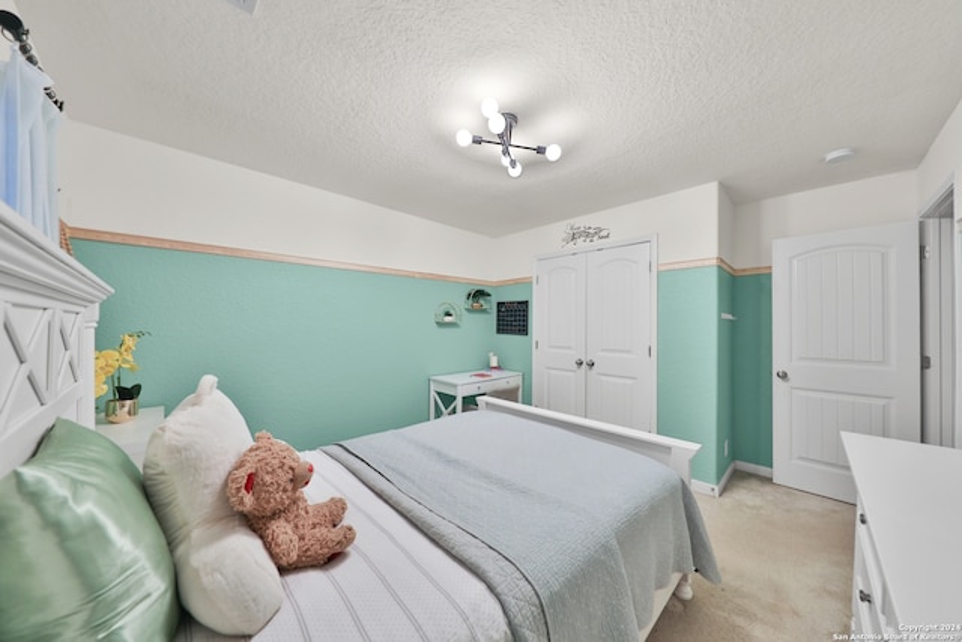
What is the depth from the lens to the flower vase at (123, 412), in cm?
175.7
